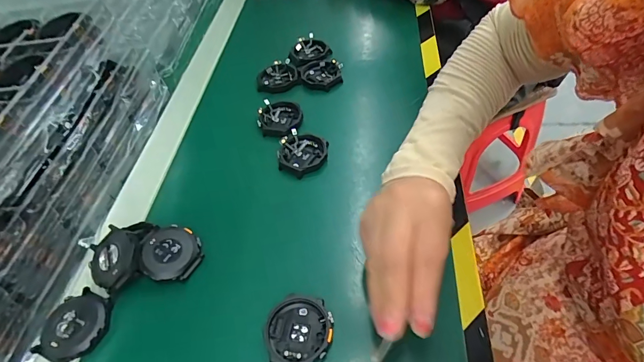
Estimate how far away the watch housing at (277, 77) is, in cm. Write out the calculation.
Edges: (256, 76), (299, 76)
Real size ≈ 5.4 cm
Apparent size = 299 - 256 = 43 px
Focal length ≈ 370 px
Depth = focal length × real size / apparent size = 370 × 5.4 / 43 = 46.5 cm
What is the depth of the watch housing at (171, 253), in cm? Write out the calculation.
Edges: (139, 255), (203, 255)
Real size ≈ 5.6 cm
Apparent size = 203 - 139 = 64 px
Depth = focal length × real size / apparent size = 370 × 5.6 / 64 = 32.4 cm
